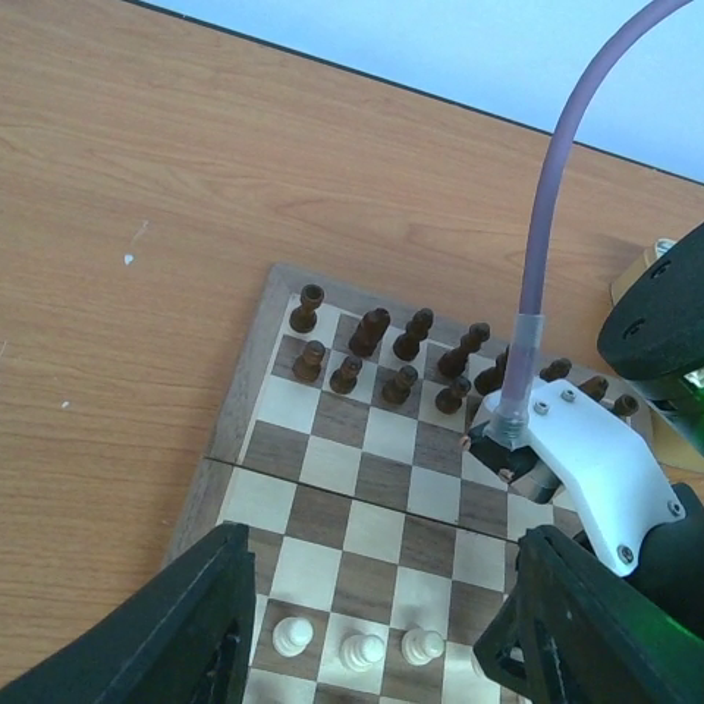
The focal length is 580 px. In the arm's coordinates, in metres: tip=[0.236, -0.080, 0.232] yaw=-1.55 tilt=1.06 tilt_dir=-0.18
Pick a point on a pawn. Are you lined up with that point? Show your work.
Pawn: at (307, 365)
Going straight down, the gripper lands at: (234, 675)
Error right in the picture: about 0.015 m
Error up in the picture: about 0.154 m
Picture right, in the arm's axes = (cos(yaw), sin(yaw)) = (cos(-1.55), sin(-1.55)) = (0.021, -1.000)
Picture up, in the arm's axes = (-sin(yaw), cos(yaw)) = (1.000, 0.021)
Move = error right * picture right + error up * picture up = 0.015 * (0.021, -1.000) + 0.154 * (1.000, 0.021) = (0.154, -0.012) m
Target = tip + move = (0.236, -0.080) + (0.154, -0.012) = (0.390, -0.092) m
Distance to move = sqrt(0.154^2 + (-0.012)^2) = 0.154 m
Lined up (within 0.02 m)? 0.154 >= 0.02, so no
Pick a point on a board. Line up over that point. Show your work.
Board: at (386, 534)
Going straight down, the gripper lands at: (234, 675)
Error right in the picture: about 0.067 m
Error up in the picture: about 0.066 m
Picture right, in the arm's axes = (cos(yaw), sin(yaw)) = (cos(-1.55), sin(-1.55)) = (0.021, -1.000)
Picture up, in the arm's axes = (-sin(yaw), cos(yaw)) = (1.000, 0.021)
Move = error right * picture right + error up * picture up = 0.067 * (0.021, -1.000) + 0.066 * (1.000, 0.021) = (0.067, -0.066) m
Target = tip + move = (0.236, -0.080) + (0.067, -0.066) = (0.303, -0.146) m
Distance to move = sqrt(0.067^2 + (-0.066)^2) = 0.094 m
Lined up already (within 0.02 m)? 0.094 >= 0.02, so no
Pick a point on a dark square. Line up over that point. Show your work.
Dark square: at (365, 583)
Going straight down, the gripper lands at: (234, 675)
Error right in the picture: about 0.056 m
Error up in the picture: about 0.041 m
Picture right, in the arm's axes = (cos(yaw), sin(yaw)) = (cos(-1.55), sin(-1.55)) = (0.021, -1.000)
Picture up, in the arm's axes = (-sin(yaw), cos(yaw)) = (1.000, 0.021)
Move = error right * picture right + error up * picture up = 0.056 * (0.021, -1.000) + 0.041 * (1.000, 0.021) = (0.042, -0.055) m
Target = tip + move = (0.236, -0.080) + (0.042, -0.055) = (0.278, -0.135) m
Distance to move = sqrt(0.042^2 + (-0.055)^2) = 0.069 m
Lined up already (within 0.02 m)? 0.069 >= 0.02, so no
